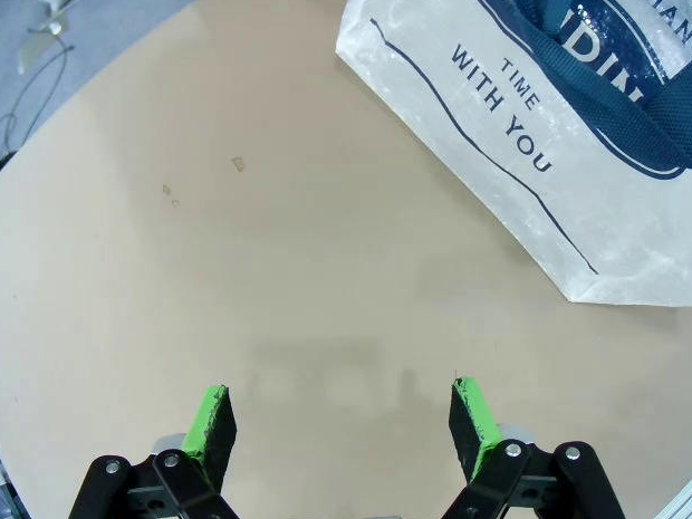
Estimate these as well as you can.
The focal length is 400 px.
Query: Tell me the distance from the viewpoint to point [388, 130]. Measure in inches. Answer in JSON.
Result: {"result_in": 10.5}
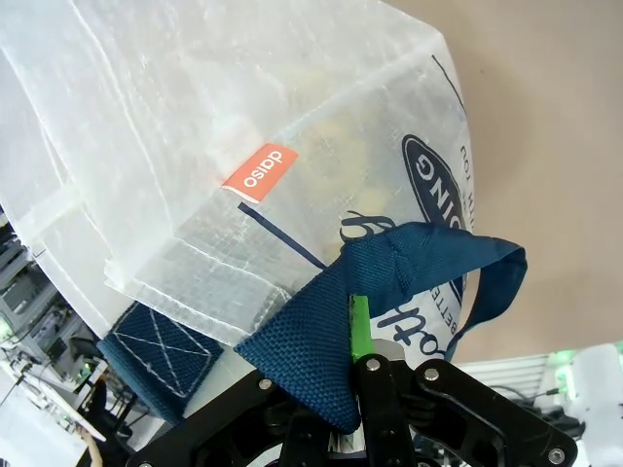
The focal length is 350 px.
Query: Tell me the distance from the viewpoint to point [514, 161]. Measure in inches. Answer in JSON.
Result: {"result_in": 11.4}
